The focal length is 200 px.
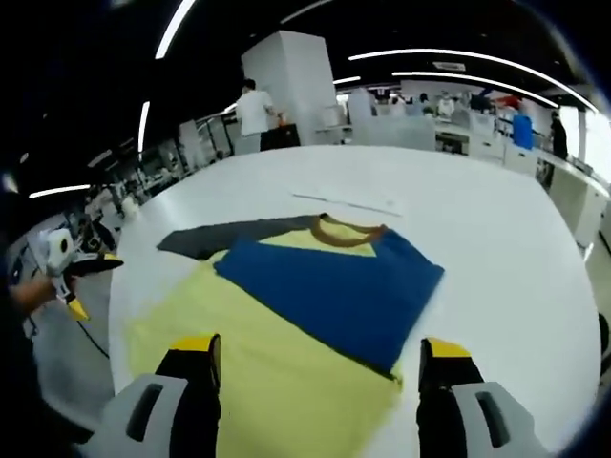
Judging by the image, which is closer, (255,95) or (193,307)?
(193,307)

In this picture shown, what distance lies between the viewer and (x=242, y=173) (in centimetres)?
87.5

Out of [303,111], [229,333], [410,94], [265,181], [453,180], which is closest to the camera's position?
[229,333]

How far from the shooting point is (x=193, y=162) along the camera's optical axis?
432.0 cm

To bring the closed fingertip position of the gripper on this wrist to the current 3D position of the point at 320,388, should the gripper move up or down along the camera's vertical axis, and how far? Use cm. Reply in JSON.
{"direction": "down", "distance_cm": 6.9}

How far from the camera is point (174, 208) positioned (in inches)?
29.20

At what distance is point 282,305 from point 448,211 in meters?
0.34

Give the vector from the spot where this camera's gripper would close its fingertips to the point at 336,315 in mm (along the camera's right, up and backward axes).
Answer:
(11, -20, -76)

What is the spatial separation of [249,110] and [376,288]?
2626 millimetres

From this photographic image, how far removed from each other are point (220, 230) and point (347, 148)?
27.42 inches

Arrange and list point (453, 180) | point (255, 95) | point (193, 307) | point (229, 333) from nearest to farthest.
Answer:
point (229, 333), point (193, 307), point (453, 180), point (255, 95)

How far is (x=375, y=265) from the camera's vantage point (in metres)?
0.25

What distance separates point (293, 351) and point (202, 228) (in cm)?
42.2

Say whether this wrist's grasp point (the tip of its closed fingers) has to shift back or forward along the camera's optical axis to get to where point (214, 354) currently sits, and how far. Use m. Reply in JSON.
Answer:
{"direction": "back", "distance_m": 0.048}

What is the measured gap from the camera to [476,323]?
0.503ft

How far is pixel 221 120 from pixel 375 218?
19.149ft

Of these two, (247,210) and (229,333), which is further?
(247,210)

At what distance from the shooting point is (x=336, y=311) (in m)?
0.21

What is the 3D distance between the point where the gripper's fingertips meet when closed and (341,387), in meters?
0.07

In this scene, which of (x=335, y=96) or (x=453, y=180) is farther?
(x=335, y=96)

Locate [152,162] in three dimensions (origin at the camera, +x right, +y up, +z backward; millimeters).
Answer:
(-4107, 2061, -3567)

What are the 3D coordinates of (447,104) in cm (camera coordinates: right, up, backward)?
(318.3, 337.7, -322.6)

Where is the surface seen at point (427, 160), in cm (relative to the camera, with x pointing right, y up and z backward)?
(38.3, 28.6, -57.6)

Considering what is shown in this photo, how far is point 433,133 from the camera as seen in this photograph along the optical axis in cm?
70.9

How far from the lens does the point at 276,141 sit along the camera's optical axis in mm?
2554

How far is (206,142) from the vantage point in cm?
437.0

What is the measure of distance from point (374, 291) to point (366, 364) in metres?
0.09
